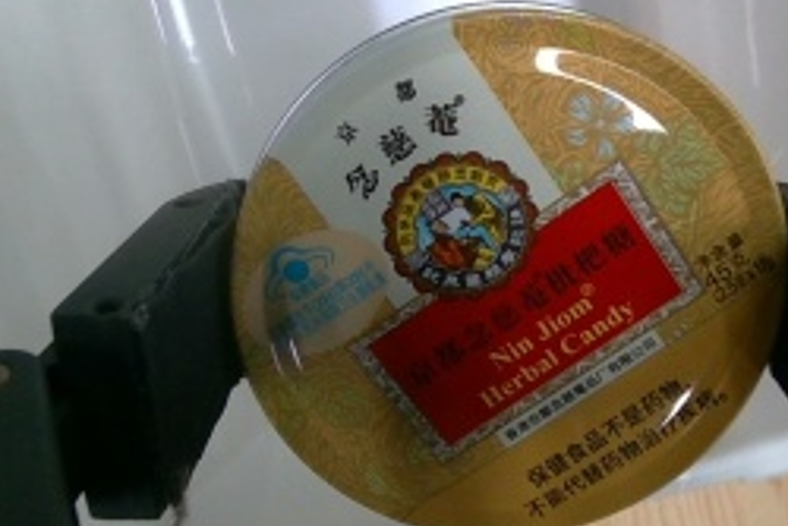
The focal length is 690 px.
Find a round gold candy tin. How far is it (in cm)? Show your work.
Location: (509, 272)
Edge pixels: (234, 270), (780, 270)
Size in the image = 780 - 234 = 546 px
Actual size ≈ 6.5 cm
Depth = focal length · actual size / size in the image = 690 · 6.5 / 546 = 8.2 cm
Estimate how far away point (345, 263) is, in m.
0.078
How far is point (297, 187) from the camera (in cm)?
7.7
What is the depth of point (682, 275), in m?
0.080
